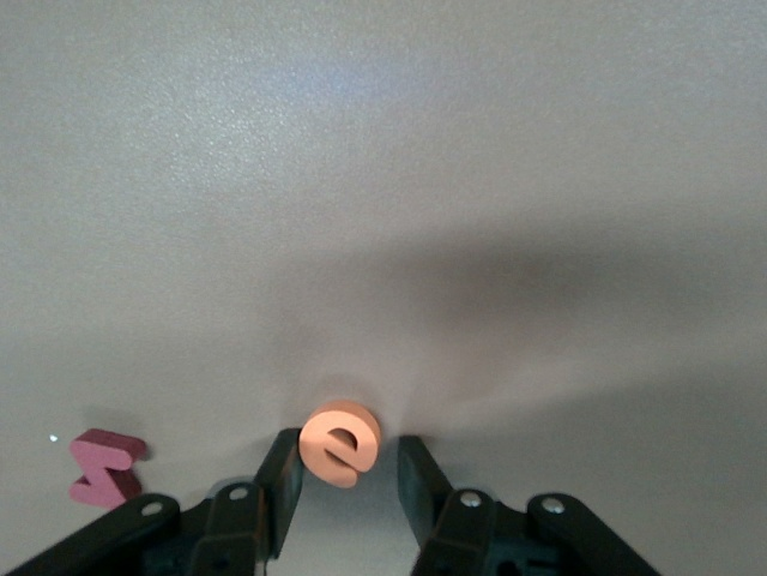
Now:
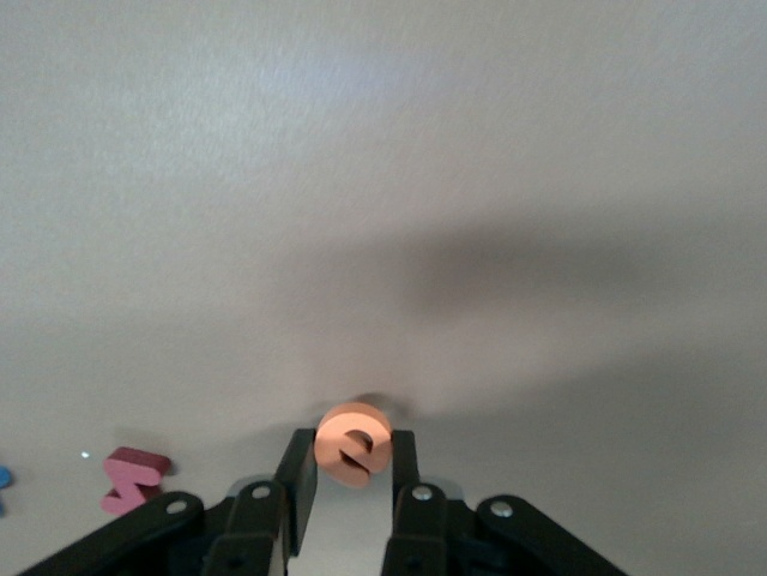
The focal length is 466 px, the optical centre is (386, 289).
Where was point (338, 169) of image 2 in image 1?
[321, 110]
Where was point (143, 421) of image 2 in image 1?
[114, 400]
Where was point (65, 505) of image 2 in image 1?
[32, 495]
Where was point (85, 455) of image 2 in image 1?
[53, 438]
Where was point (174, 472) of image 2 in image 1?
[148, 456]
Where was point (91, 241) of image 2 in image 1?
[56, 199]
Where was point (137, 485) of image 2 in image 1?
[107, 469]
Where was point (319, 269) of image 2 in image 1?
[302, 223]
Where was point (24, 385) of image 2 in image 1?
out of view
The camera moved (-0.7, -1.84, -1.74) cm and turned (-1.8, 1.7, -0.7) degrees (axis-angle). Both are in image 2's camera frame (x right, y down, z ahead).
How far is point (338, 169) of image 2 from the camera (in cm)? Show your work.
Match in image 1: (321, 110)
Lens distortion: small
Without the rotation = (321, 110) rotated by (1.8, -1.7, 0.7) degrees = (308, 91)
Shift in y = 91 − 169 = -78 px
Pixels from centre = 91 − 289 = -198 px
Depth = (focal length × move down − pixels from centre × move ahead) ÷ shift = (466 × (-1.84) − (-198) × (-1.74)) ÷ (-78) = (-857.44 − 344.52) ÷ (-78) = -1201.96 ÷ (-78) = 15.4 cm
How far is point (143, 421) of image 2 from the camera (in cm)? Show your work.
Match in image 1: (114, 400)
Lens distortion: small
Without the rotation = (114, 400) rotated by (1.8, -1.7, 0.7) degrees = (96, 383)
Shift in x = 96 − 143 = -47 px
Pixels from centre = 96 − 386 = -290 px
Depth = (focal length × move right − pixels from centre × move ahead) ÷ shift = (466 × (-0.7) − (-290) × (-1.74)) ÷ (-47) = (-326.2 − 504.6) ÷ (-47) = -830.8 ÷ (-47) = 17.7 cm
